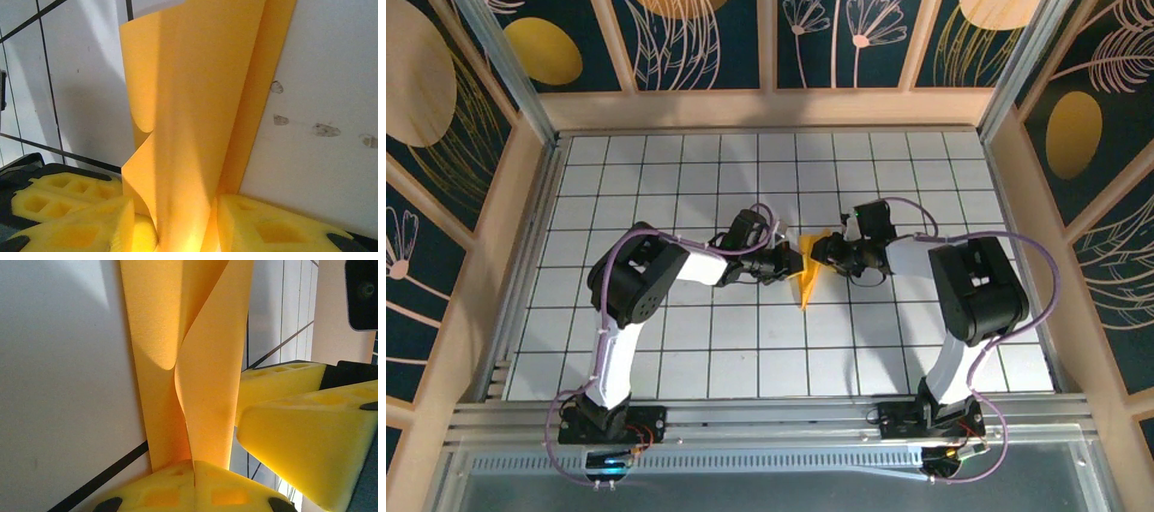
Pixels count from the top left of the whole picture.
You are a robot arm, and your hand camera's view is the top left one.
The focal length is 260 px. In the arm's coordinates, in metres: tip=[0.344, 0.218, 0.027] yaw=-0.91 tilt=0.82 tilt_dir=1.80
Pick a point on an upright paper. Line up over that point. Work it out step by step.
Upright paper: at (202, 70)
Going straight down, the gripper lands at: (174, 208)
Gap right in the image ≈ 0.013 m
Gap up in the image ≈ 0.048 m
Image right, in the arm's axes = (cos(yaw), sin(yaw)) = (cos(-0.91), sin(-0.91)) = (0.614, -0.790)
Image up, in the arm's axes = (-sin(yaw), cos(yaw)) = (0.790, 0.614)
Move = gap right · image right + gap up · image up = 0.013 · (0.614, -0.790) + 0.048 · (0.790, 0.614) = (0.046, 0.019) m
New position = tip + move = (0.344, 0.218) + (0.046, 0.019) = (0.390, 0.237) m
Length of the move = √(0.046² + 0.019²) = 0.050 m
Lined up already (within 0.02 m)? 0.050 ≥ 0.02, so no
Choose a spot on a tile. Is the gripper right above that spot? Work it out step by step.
Tile: at (83, 76)
Going straight down, the gripper lands at: (174, 208)
Gap right in the image ≈ -0.085 m
Gap up in the image ≈ 0.046 m
Image right, in the arm's axes = (cos(yaw), sin(yaw)) = (cos(-0.91), sin(-0.91)) = (0.614, -0.790)
Image up, in the arm's axes = (-sin(yaw), cos(yaw)) = (0.790, 0.614)
Move = gap right · image right + gap up · image up = -0.085 · (0.614, -0.790) + 0.046 · (0.790, 0.614) = (-0.016, 0.095) m
New position = tip + move = (0.344, 0.218) + (-0.016, 0.095) = (0.328, 0.313) m
Length of the move = √((-0.016)² + 0.095²) = 0.096 m
Lined up (within 0.02 m)? 0.096 ≥ 0.02, so no
